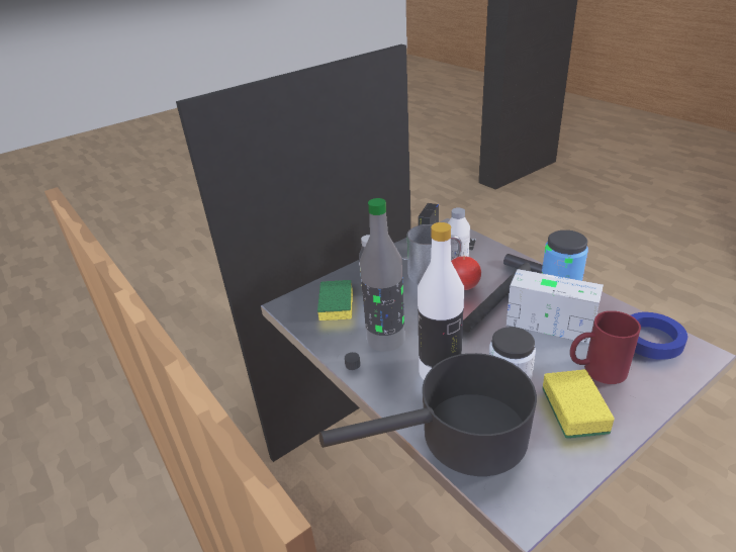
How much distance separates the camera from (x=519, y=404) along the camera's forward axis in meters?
0.896

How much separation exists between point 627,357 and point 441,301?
334 mm

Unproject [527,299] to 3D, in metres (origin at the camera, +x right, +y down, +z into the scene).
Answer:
(0.302, 0.045, 1.049)

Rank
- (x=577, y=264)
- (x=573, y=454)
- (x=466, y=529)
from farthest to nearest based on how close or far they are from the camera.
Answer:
(x=466, y=529), (x=577, y=264), (x=573, y=454)

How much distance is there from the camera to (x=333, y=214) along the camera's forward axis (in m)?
1.450

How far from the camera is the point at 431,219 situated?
134.9 centimetres

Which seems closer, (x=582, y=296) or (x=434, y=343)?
(x=434, y=343)

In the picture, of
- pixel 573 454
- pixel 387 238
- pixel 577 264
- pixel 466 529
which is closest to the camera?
pixel 573 454

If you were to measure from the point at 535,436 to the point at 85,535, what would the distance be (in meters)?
1.357

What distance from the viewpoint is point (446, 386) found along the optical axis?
927 millimetres

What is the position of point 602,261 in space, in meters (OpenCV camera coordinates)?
(1.062, -0.067, 2.513)

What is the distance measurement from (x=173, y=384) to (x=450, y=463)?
1.582 feet

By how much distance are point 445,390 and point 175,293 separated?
1901mm

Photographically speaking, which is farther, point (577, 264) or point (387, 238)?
point (577, 264)

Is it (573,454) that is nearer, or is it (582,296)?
(573,454)

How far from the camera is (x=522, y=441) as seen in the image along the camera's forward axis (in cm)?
80.4

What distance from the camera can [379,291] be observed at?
38.67 inches

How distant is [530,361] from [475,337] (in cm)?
18.6

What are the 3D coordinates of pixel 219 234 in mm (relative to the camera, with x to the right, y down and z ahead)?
(-342, -97, 1265)

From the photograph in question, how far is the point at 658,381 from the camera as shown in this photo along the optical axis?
953 millimetres

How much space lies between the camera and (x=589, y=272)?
244.8 centimetres

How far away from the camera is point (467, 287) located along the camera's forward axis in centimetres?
118.1

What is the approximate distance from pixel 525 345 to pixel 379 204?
33.2cm
